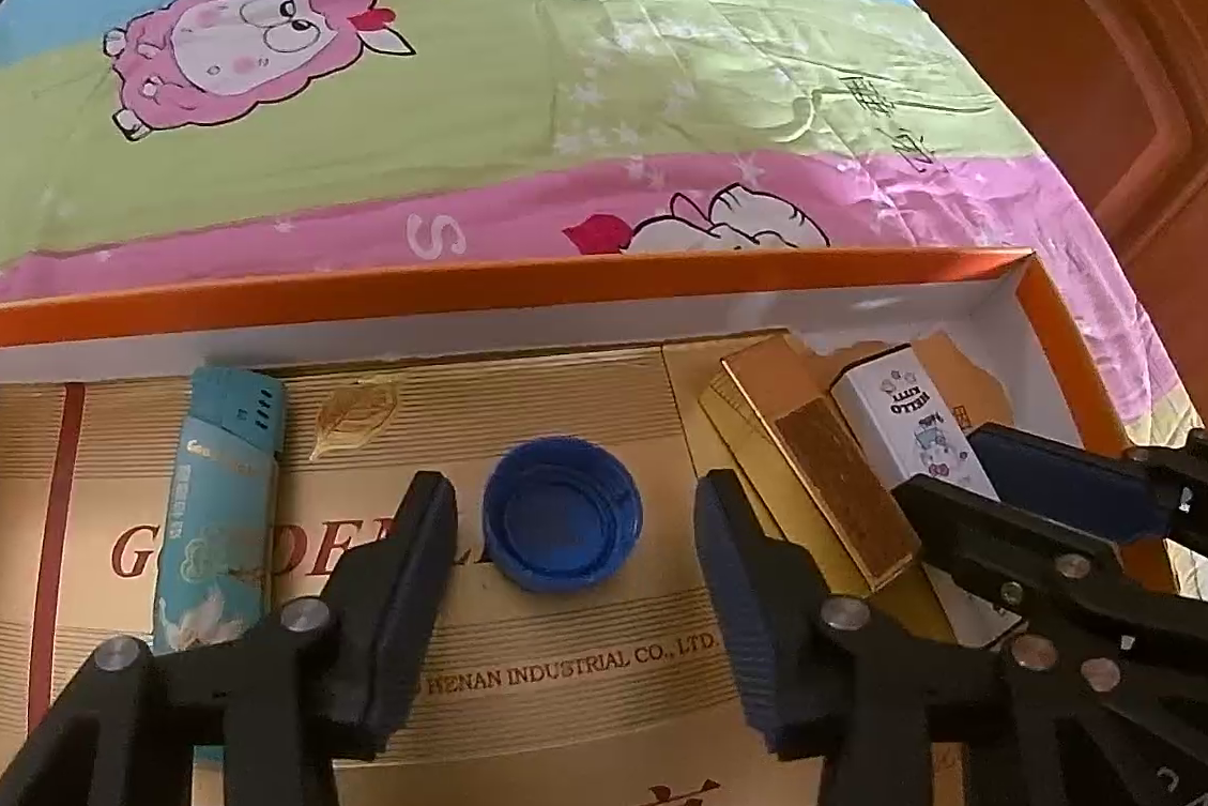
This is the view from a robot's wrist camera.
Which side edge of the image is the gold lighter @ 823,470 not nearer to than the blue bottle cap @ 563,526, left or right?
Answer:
Left.
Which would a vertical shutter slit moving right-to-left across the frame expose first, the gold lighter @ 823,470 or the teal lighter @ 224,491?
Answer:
The gold lighter.
